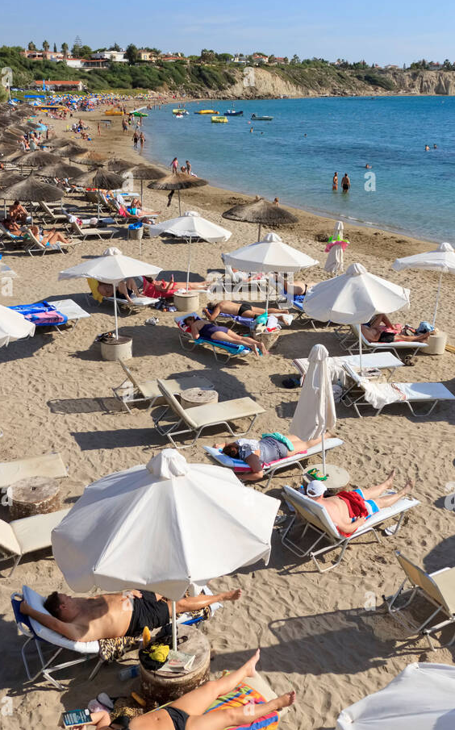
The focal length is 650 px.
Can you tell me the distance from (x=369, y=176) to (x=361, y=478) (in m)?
34.7

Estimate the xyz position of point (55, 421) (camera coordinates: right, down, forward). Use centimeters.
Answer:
(-226, 73, 864)

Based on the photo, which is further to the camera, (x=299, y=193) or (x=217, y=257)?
(x=299, y=193)

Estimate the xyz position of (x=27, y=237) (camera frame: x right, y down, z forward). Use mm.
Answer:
(-5457, -3489, 17628)

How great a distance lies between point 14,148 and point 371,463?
2635 centimetres

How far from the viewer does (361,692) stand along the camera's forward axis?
4.92 m

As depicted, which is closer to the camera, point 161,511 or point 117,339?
point 161,511

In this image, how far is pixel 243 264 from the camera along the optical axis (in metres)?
10.9

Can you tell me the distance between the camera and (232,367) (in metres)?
10.6

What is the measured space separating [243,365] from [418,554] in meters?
4.92

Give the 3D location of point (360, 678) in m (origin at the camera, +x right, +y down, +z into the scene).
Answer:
(1.01, 2.38, 5.05)

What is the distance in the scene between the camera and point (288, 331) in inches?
483

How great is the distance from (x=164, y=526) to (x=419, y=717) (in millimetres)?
1787

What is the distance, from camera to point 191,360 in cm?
1078

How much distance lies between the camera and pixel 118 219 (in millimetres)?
21114

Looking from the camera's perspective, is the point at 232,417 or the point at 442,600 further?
the point at 232,417

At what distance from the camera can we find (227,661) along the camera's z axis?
16.9 ft

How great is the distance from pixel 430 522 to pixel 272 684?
2.73 meters

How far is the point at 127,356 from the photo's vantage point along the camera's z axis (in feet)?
35.0

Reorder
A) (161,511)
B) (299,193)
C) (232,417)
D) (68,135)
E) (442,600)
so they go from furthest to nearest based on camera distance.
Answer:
1. (68,135)
2. (299,193)
3. (232,417)
4. (442,600)
5. (161,511)

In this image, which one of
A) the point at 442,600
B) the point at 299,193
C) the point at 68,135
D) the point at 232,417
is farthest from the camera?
the point at 68,135

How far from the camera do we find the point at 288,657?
5210mm

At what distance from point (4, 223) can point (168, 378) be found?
10719 millimetres
